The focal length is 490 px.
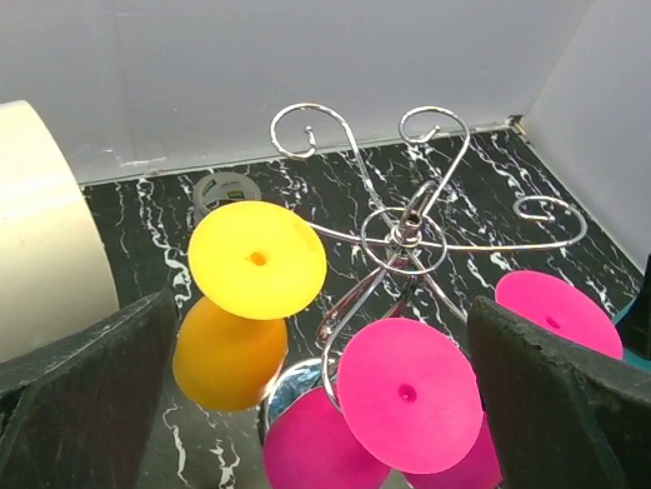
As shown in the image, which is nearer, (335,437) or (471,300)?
(335,437)

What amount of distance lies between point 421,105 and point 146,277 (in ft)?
1.88

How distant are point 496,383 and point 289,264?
6.36 inches

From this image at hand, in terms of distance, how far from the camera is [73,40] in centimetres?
59.3

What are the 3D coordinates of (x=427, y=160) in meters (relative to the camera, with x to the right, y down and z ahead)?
(0.186, -0.152, 0.887)

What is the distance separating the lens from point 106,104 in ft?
2.20

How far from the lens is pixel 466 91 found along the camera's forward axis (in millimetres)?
921

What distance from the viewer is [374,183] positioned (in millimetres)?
823

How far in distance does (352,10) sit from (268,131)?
22.9cm

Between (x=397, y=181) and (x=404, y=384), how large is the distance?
0.63m

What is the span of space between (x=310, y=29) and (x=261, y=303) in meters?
0.57

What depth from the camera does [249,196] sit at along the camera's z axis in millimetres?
703

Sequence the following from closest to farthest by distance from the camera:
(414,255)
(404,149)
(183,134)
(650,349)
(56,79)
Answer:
(414,255) → (650,349) → (56,79) → (183,134) → (404,149)

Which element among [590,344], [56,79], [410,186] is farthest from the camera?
[410,186]

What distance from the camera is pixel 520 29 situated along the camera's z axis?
84.7 centimetres

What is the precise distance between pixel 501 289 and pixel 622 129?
0.72 m

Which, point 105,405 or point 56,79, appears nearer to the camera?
point 105,405

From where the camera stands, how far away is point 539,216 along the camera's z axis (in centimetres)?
82.5

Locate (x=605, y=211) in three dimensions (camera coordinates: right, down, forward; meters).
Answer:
(0.511, -0.059, 0.885)

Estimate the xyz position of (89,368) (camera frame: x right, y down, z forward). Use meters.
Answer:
(-0.047, 0.024, 0.096)

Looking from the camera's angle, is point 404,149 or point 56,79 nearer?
point 56,79

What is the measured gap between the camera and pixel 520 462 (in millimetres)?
108

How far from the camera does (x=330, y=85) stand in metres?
0.79
